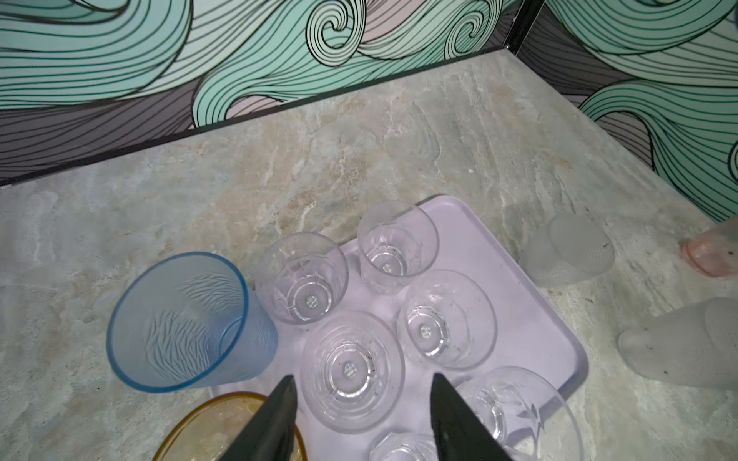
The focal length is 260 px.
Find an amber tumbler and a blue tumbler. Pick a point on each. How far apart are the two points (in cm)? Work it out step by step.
Amber tumbler: pixel (200, 431), depth: about 14.3 cm
Blue tumbler: pixel (180, 323), depth: about 21.7 cm
Difference across the image: about 7.2 cm
Depth difference = 21.7 - 14.3 = 7.4 cm
Total distance = sqrt(difference across the image^2 + depth difference^2) = sqrt(7.2^2 + 7.4^2) = 10.3 cm
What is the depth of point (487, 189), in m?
0.42
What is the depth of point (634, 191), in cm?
44.2
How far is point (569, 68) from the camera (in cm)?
59.0
